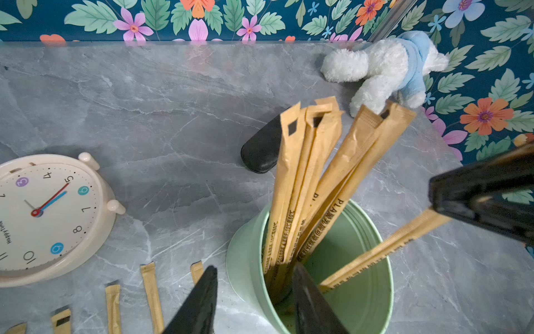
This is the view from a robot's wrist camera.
Distance from the claw tips to the clock located at (60, 206) is estimated at 242 millimetres.
